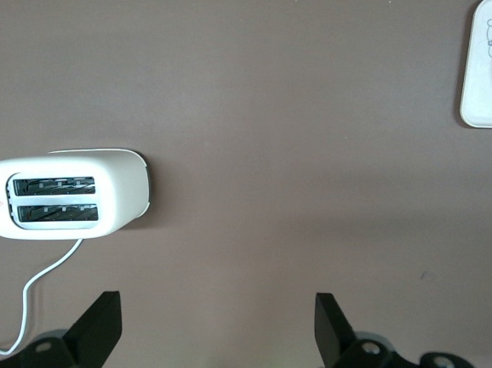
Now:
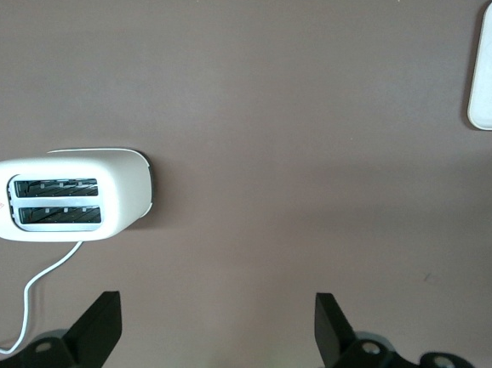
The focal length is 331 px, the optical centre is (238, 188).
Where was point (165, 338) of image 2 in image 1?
[163, 338]
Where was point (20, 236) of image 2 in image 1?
[18, 234]
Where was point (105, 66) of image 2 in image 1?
[104, 69]
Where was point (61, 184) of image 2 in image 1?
[60, 183]
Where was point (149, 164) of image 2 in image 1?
[146, 164]
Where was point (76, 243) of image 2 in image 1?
[75, 241]
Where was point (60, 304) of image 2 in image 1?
[58, 304]
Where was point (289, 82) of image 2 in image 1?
[284, 82]
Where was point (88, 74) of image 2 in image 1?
[86, 76]
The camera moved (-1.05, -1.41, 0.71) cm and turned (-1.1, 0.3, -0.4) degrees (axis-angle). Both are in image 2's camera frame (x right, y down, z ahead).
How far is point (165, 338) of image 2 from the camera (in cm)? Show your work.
In image 1: (163, 338)
Lens distortion: small
With the camera's turn undone = (163, 338) rotated by (1.1, -0.3, 0.4) degrees = (161, 330)
Parallax in y = 330 − 338 = -8 px, too small to triangulate
Estimated depth ≈ 69.5 cm
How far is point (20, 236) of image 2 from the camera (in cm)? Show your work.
In image 1: (18, 234)
Lens distortion: small
With the camera's turn undone = (18, 234) rotated by (1.1, -0.3, 0.4) degrees = (16, 226)
Parallax in y = 226 − 236 = -10 px
Pixels from centre = 226 − 188 = 38 px
Depth = (focal length × move down − pixels from centre × move ahead) / parallax = (331 × (-1.41) − 38 × 0.71) / (-10) = (-466.71 − 26.98) / (-10) = -493.69 / (-10) = 49.4 cm
